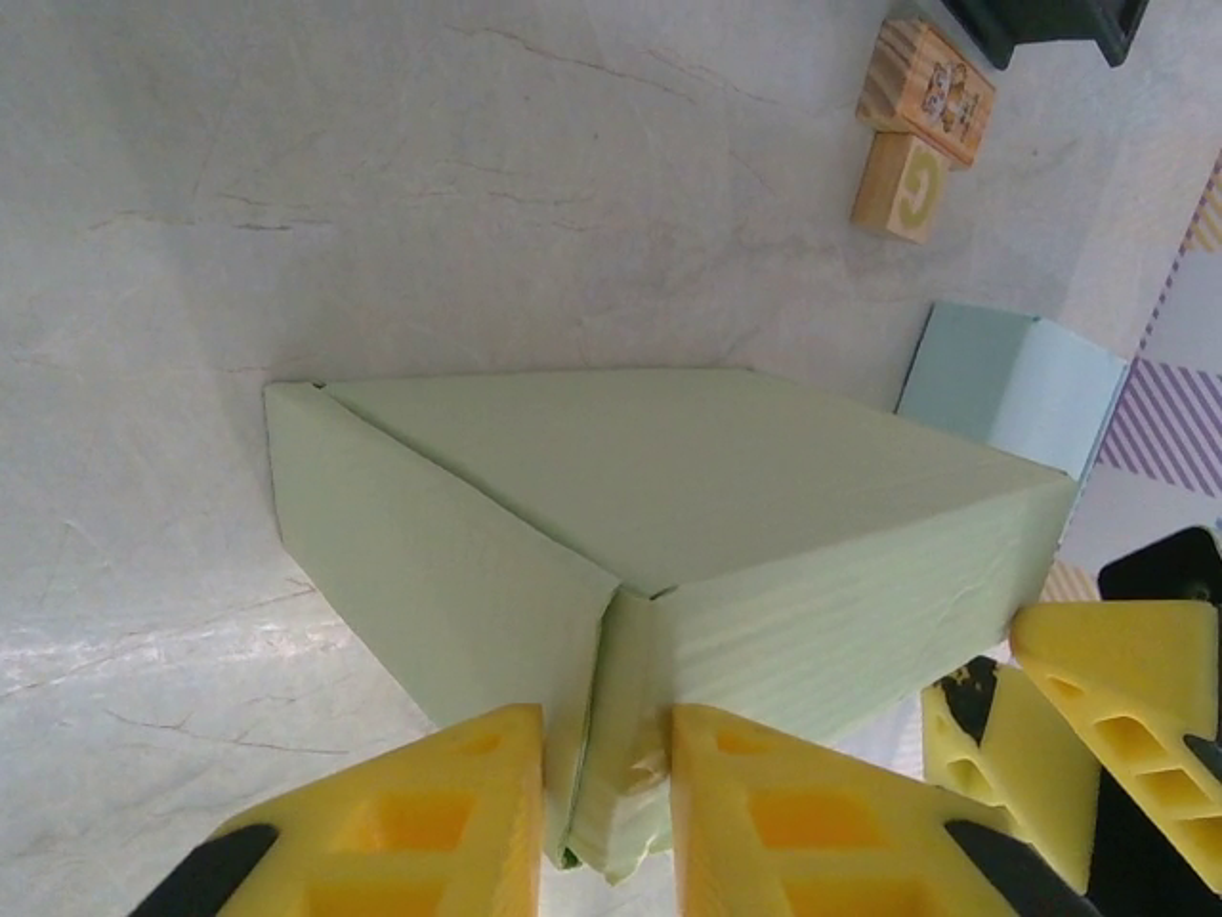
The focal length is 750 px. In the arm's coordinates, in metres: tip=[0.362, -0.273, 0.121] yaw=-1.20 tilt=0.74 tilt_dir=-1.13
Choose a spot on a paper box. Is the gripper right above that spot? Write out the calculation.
Paper box: pixel (604, 549)
Going straight down, the gripper lands at: (606, 744)
Error right in the image: about 0.006 m
Error up in the image: about 0.023 m
Image right, in the arm's axes = (cos(yaw), sin(yaw)) = (cos(-1.20), sin(-1.20)) = (0.362, -0.932)
Image up, in the arm's axes = (-sin(yaw), cos(yaw)) = (0.932, 0.362)
Move = error right * image right + error up * image up = 0.006 * (0.362, -0.932) + 0.023 * (0.932, 0.362) = (0.024, 0.003) m
Goal = tip + move = (0.362, -0.273) + (0.024, 0.003) = (0.386, -0.270) m
Distance to move = sqrt(0.024^2 + 0.003^2) = 0.024 m
Lined up (within 0.02 m)? 0.024 >= 0.02, so no
